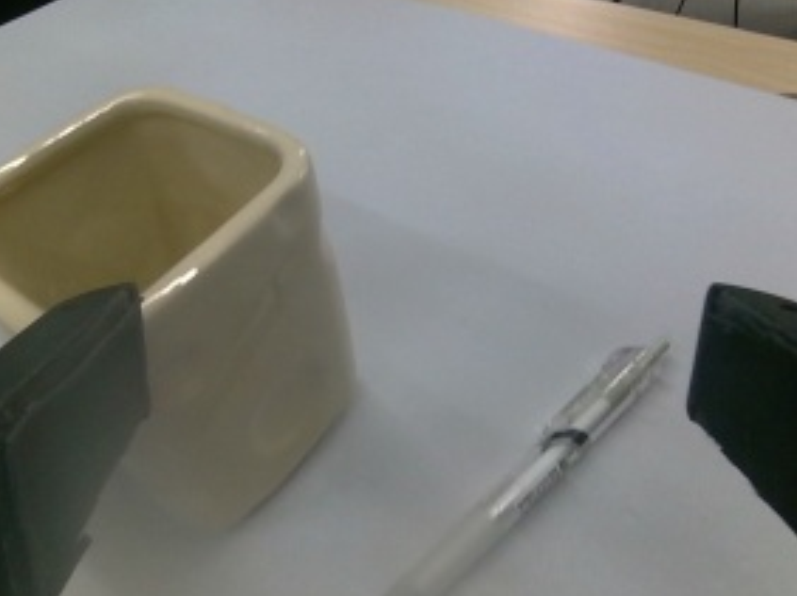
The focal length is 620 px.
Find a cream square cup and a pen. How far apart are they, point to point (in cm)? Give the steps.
Cream square cup: pixel (165, 201), depth ≈ 21.2 cm
Pen: pixel (609, 394), depth ≈ 21.0 cm
Offset across the image ≈ 16.6 cm
Depth offset = 21.2 − 21.0 = 0.2 cm
Straight-line distance = √(offset across the image² + depth offset²) = √(16.6² + 0.2²) = 16.6 cm
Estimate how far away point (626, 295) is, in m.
0.245
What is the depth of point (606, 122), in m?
0.321
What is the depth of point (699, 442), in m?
0.201
